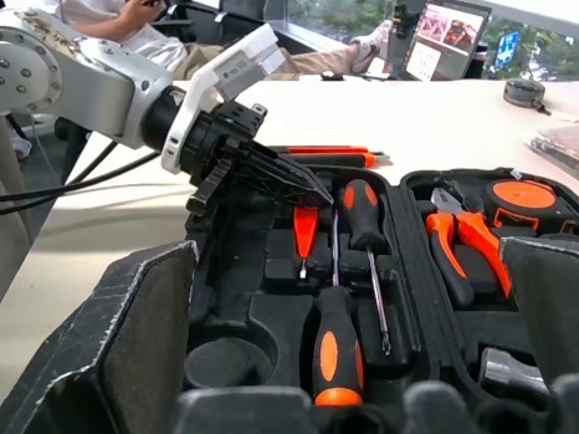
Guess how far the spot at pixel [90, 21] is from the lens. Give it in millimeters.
Around 1339 millimeters.

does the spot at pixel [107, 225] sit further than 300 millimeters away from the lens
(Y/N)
Y.

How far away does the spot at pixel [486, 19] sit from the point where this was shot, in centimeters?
Estimated at 93.3 centimeters.

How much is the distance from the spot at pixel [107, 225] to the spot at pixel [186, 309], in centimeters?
Somewhere around 30.6 centimeters.

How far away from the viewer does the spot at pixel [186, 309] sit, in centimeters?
Around 9.5 centimeters.

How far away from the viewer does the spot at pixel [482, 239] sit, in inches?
12.8 inches from the camera.

